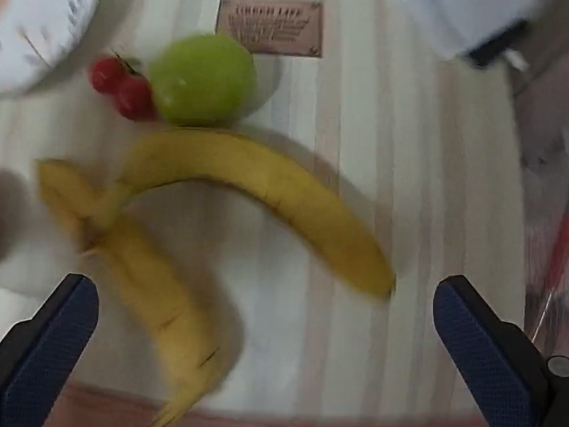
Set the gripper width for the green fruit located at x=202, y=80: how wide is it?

61 mm

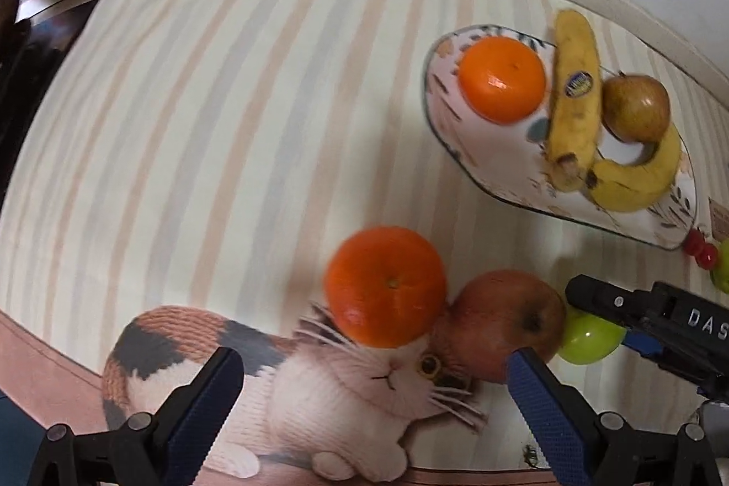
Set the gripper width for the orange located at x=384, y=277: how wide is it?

61 mm

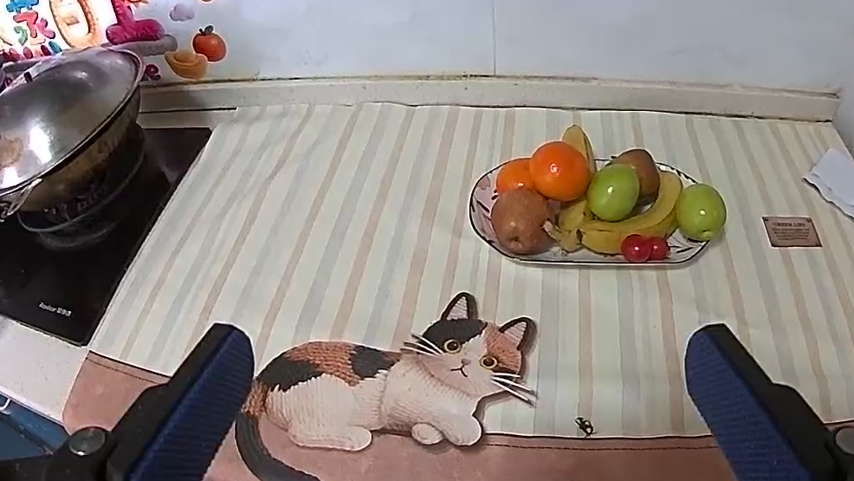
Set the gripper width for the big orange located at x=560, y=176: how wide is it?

59 mm

